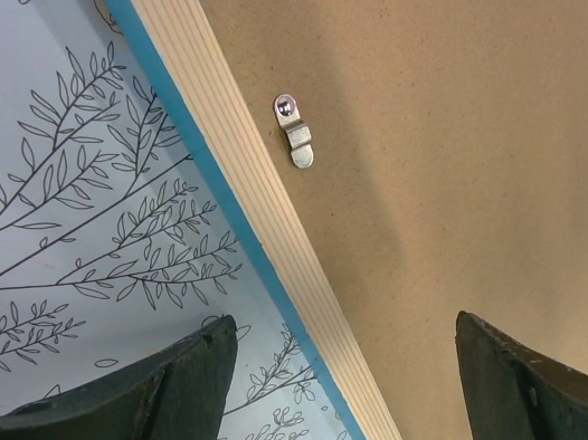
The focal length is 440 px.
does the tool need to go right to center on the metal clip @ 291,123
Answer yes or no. no
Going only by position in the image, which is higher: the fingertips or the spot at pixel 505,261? the spot at pixel 505,261
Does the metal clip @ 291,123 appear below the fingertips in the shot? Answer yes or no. no
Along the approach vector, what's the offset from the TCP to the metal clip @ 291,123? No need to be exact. approximately 4 centimeters
